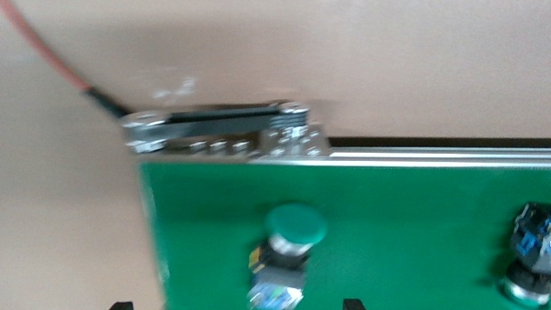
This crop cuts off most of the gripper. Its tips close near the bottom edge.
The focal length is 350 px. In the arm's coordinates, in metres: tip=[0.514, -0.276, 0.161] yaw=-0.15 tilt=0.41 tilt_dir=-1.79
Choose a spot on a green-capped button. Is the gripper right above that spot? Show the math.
Green-capped button: at (299, 223)
Where the gripper would land: (251, 198)
Error right in the picture ≈ 0.033 m
Error up in the picture ≈ -0.019 m
Picture right, in the arm's axes = (cos(yaw), sin(yaw)) = (cos(-0.15), sin(-0.15)) = (0.989, -0.149)
Picture up, in the arm's axes = (-sin(yaw), cos(yaw)) = (0.149, 0.989)
Move = error right × picture right + error up × picture up = 0.033 × (0.989, -0.149) + (-0.019) × (0.149, 0.989) = (0.030, -0.024) m
New position = tip + move = (0.514, -0.276) + (0.030, -0.024) = (0.544, -0.300) m
Length of the move = √(0.030² + (-0.024)²) = 0.038 m
Lined up (within 0.02 m)? 0.038 ≥ 0.02, so no
